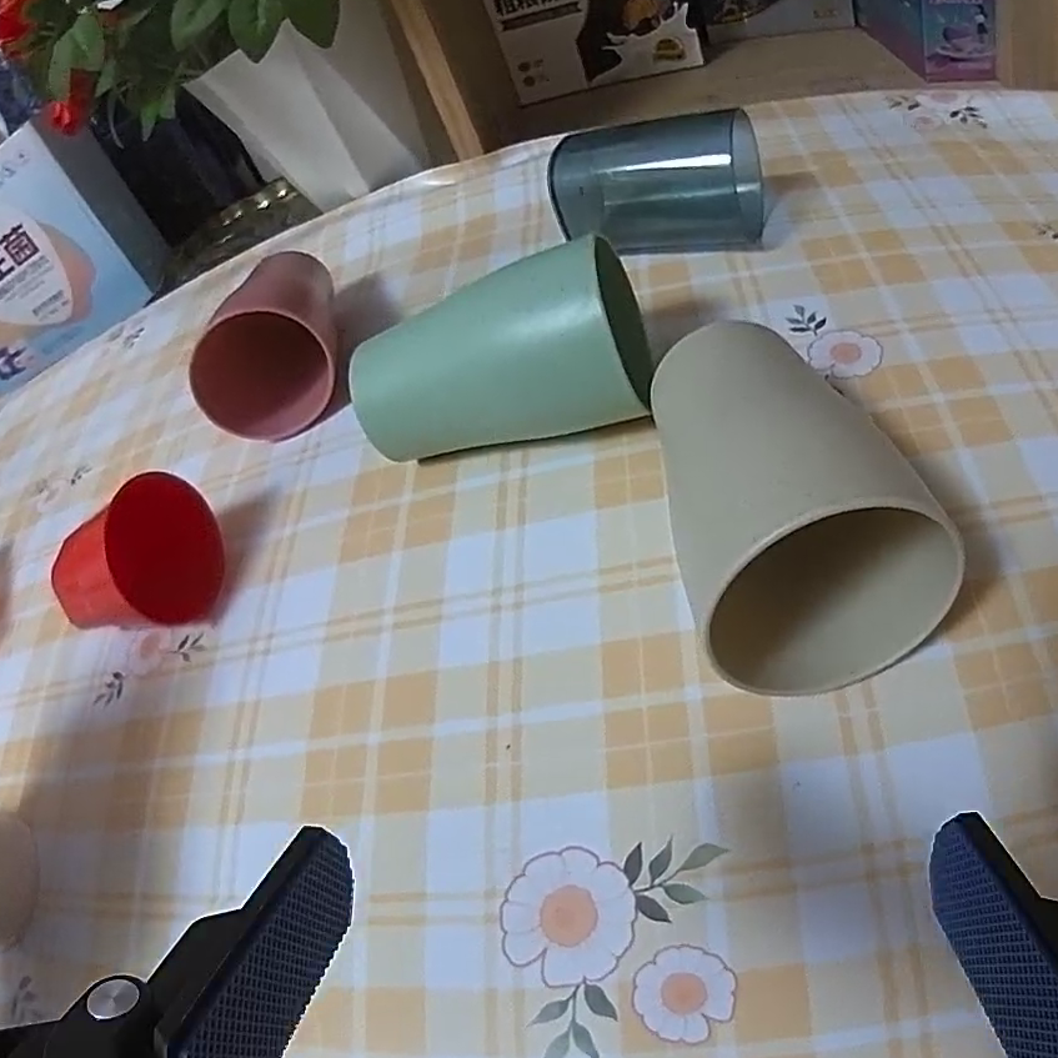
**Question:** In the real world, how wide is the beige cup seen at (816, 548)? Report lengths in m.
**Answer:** 0.063 m

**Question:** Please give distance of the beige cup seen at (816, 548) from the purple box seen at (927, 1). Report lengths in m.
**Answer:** 0.518 m

